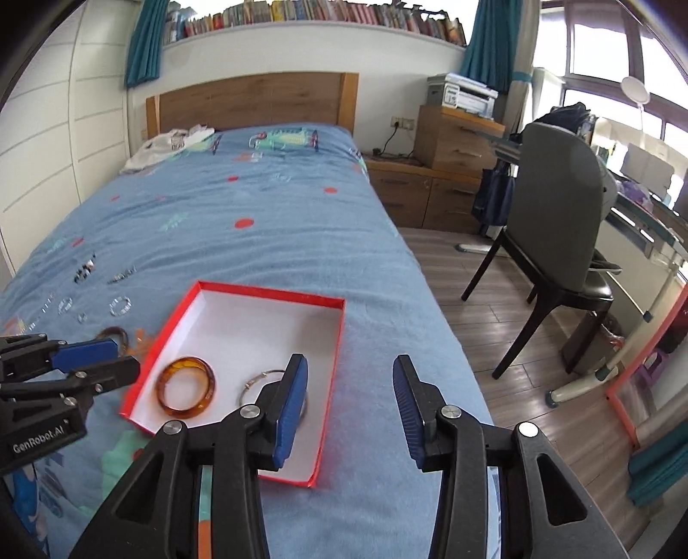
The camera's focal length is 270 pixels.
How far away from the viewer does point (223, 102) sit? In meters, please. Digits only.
1.30
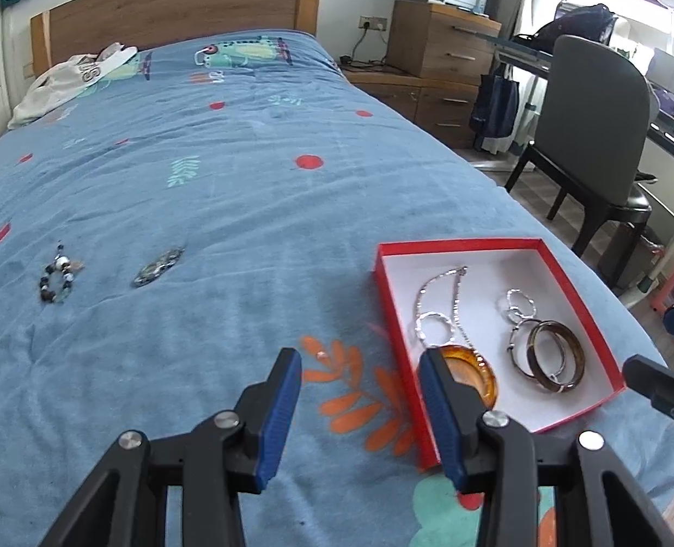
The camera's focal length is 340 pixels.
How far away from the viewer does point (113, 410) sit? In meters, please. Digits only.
0.21
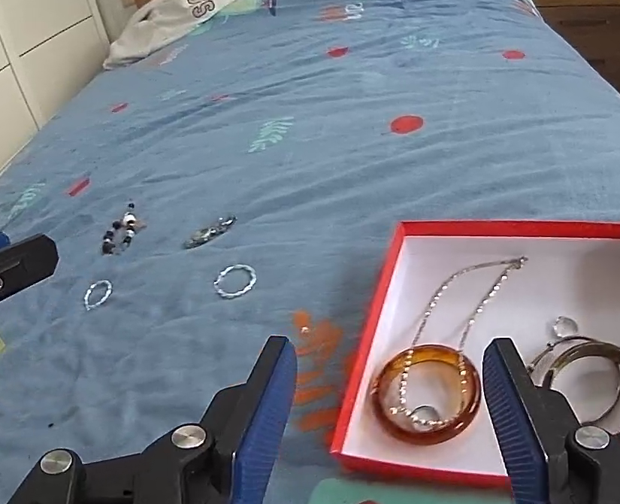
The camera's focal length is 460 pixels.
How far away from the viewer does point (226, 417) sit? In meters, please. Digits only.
0.09
